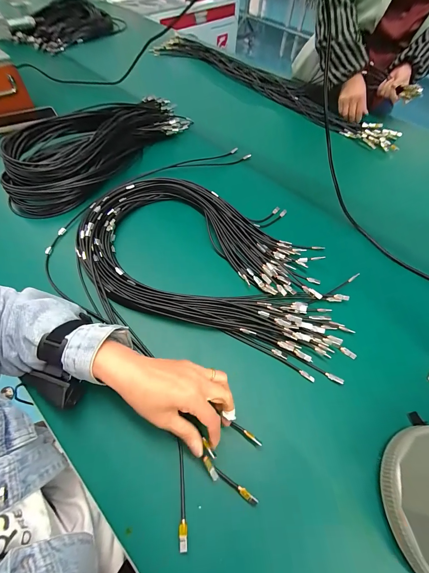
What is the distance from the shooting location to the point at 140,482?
0.294 m

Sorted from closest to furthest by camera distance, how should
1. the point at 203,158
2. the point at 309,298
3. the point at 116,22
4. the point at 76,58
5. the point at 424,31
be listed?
the point at 309,298 < the point at 203,158 < the point at 424,31 < the point at 76,58 < the point at 116,22

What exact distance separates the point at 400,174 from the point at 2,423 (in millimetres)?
965

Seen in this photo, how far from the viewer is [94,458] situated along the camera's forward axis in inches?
11.81

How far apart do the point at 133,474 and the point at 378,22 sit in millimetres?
1220

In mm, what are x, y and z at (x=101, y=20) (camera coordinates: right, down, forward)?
(-563, -1324, 1230)

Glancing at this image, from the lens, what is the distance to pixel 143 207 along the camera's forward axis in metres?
0.542

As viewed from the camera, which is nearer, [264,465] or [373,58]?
[264,465]

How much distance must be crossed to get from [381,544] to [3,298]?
0.523m

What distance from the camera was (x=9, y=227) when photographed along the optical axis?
722 millimetres

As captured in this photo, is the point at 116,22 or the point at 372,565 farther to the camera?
the point at 116,22

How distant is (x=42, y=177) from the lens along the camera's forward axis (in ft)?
1.646

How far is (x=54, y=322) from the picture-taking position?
0.302 meters

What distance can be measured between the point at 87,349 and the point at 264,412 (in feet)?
0.925

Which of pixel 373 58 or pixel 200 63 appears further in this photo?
pixel 200 63

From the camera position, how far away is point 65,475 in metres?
0.342

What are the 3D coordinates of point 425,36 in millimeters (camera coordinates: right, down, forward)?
(618, -732, 722)

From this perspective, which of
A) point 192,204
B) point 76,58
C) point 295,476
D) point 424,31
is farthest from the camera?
point 76,58

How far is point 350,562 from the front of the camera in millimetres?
270

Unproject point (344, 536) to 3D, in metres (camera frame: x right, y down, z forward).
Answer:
(0.152, 0.291, 0.287)

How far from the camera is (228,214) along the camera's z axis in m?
0.488

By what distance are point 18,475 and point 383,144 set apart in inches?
39.99

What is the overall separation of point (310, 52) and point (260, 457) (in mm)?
1230
